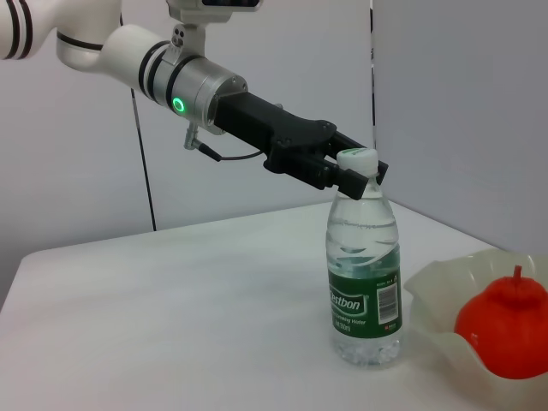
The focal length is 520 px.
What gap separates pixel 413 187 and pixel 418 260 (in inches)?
8.40

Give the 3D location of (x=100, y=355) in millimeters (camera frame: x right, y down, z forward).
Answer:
(-168, 140, 491)

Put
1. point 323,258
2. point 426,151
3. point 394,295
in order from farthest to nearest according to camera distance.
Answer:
point 426,151 > point 323,258 > point 394,295

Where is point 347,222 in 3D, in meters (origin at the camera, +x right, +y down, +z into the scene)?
(0.055, 0.013, 0.421)

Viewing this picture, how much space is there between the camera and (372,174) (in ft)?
1.339

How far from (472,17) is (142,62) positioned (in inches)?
16.29

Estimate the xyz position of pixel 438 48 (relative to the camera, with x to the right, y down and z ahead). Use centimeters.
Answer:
(21.6, -21.5, 71.1)

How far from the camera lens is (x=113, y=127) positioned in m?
0.786

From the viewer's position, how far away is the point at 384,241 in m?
0.412

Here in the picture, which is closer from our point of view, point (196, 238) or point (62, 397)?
point (62, 397)

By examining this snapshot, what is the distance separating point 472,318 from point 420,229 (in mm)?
349

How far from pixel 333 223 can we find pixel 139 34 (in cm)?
23.8

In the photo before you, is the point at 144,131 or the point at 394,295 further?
the point at 144,131

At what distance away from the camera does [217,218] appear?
2.881 ft

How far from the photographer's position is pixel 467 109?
0.675 meters

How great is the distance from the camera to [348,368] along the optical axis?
44.1cm

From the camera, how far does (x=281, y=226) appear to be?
0.815 metres

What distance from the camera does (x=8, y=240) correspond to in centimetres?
78.1

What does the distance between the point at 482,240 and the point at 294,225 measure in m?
0.275

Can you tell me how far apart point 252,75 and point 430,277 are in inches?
19.05

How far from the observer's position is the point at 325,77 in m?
0.869

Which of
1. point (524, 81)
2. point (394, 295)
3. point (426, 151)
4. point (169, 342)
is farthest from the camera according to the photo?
point (426, 151)
